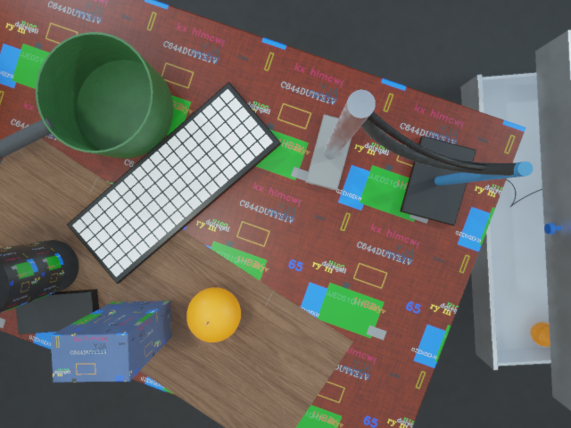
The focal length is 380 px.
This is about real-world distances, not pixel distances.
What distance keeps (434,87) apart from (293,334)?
109.2 centimetres

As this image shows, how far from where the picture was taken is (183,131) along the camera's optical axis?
2.014ft

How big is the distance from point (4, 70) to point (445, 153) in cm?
74.1

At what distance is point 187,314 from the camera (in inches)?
22.87

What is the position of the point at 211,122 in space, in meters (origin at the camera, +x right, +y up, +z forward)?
(-0.120, 0.148, 0.615)

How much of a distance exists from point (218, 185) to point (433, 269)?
378 mm

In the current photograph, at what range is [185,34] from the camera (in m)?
0.627

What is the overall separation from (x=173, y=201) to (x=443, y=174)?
43.5 centimetres

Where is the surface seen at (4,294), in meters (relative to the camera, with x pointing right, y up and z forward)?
(-0.358, -0.103, 0.484)

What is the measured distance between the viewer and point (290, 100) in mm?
624

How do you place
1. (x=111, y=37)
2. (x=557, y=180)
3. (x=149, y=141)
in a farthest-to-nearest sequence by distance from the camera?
(x=557, y=180) → (x=149, y=141) → (x=111, y=37)

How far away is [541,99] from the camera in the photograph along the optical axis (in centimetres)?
91.3

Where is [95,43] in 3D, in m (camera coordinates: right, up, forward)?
(-0.282, 0.253, 0.564)

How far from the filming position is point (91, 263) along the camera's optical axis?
64.5cm

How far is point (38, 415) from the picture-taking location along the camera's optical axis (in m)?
1.447

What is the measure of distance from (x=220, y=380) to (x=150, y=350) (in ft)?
0.498

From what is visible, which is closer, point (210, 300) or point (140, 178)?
point (210, 300)

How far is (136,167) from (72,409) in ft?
4.225

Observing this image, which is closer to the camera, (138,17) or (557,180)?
(138,17)

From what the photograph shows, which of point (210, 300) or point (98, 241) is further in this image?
point (98, 241)

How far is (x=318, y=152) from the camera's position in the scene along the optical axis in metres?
0.610

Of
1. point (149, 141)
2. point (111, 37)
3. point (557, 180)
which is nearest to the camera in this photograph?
point (111, 37)

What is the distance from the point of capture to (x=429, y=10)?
133.9 centimetres
